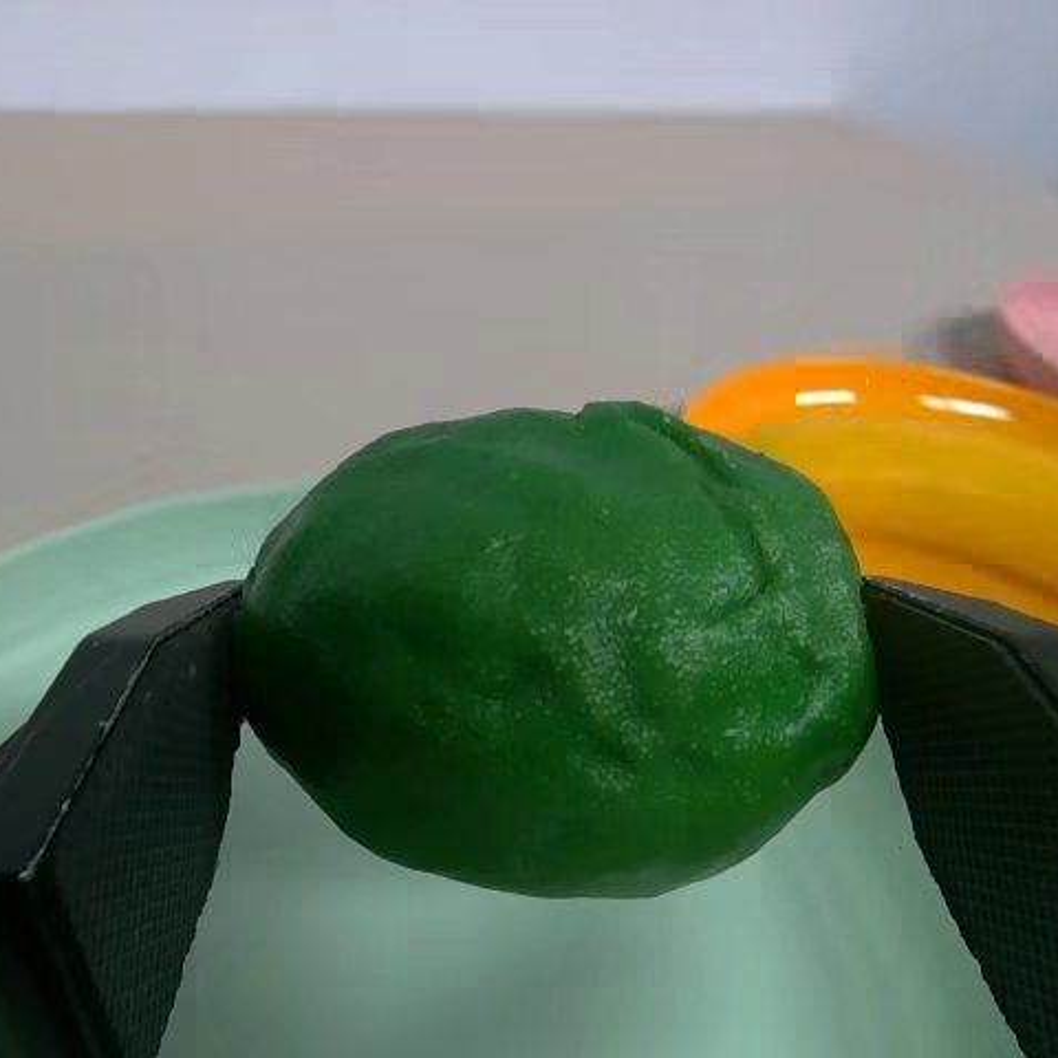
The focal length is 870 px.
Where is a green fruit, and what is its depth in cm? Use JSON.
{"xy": [554, 644], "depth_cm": 7.4}
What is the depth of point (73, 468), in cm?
22.6
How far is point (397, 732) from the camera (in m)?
0.078
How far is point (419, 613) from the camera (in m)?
0.077
